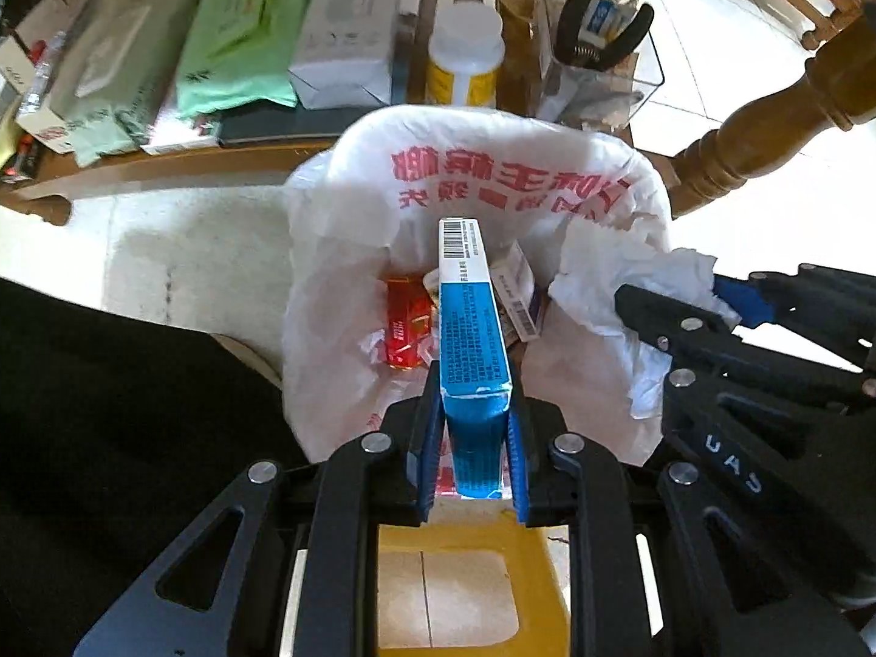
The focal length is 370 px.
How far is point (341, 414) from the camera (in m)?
0.21
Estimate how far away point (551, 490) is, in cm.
6.6
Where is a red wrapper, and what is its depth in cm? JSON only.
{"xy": [407, 324], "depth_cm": 34.3}
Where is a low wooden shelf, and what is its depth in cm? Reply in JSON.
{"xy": [174, 166], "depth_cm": 24.5}
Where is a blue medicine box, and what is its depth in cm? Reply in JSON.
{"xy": [471, 330], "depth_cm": 10.9}
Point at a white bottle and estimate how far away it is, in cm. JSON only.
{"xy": [465, 57], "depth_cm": 19.5}
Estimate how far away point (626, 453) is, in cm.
19.4
